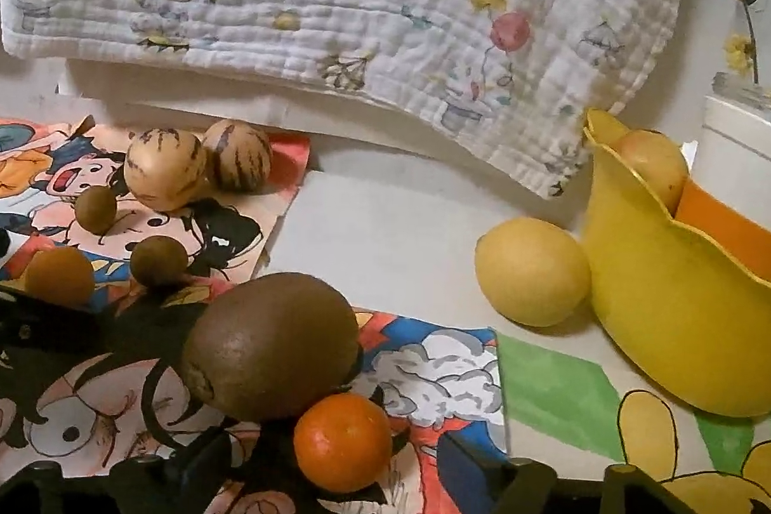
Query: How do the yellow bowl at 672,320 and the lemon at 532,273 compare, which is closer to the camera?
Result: yellow bowl
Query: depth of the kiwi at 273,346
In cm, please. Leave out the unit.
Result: 14.8
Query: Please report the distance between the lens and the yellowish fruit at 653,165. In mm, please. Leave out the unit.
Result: 206
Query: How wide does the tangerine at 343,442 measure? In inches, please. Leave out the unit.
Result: 1.3
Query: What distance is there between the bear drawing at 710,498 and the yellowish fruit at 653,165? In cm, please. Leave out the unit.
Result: 17.7
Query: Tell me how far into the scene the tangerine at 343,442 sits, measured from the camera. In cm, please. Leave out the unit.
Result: 14.9
